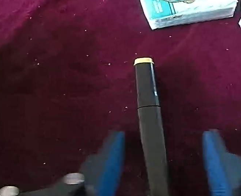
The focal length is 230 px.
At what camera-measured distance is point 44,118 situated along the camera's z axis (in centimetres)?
14.3

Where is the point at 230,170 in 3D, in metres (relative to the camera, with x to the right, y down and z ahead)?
(0.042, 0.030, 0.078)

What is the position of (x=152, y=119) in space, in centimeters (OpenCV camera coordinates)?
(1.7, 1.1, 11.6)

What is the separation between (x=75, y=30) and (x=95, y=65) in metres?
0.044

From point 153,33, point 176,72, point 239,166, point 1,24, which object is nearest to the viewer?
point 239,166

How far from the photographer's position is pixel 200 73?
0.142m

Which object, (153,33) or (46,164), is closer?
(46,164)

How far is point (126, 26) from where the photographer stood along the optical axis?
17.4cm

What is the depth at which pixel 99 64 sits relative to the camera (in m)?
0.158

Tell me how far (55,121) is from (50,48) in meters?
0.065

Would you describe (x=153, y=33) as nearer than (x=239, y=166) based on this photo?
No

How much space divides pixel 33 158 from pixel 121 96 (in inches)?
2.69

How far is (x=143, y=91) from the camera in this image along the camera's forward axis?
12.5cm

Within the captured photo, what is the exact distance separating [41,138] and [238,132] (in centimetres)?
12.0

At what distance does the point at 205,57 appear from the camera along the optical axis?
14.7 centimetres

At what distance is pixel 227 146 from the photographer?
11.5cm

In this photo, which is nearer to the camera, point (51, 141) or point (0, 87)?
point (51, 141)

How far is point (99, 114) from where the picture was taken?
0.138 meters

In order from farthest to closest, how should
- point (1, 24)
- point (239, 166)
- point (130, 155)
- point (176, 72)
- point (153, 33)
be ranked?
point (1, 24), point (153, 33), point (176, 72), point (130, 155), point (239, 166)

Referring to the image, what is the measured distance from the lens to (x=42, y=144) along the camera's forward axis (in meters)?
0.134

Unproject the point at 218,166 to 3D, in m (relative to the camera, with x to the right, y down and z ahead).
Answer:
(0.039, 0.029, 0.084)

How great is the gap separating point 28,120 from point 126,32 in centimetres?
9.8

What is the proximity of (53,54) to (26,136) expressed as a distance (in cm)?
6.7
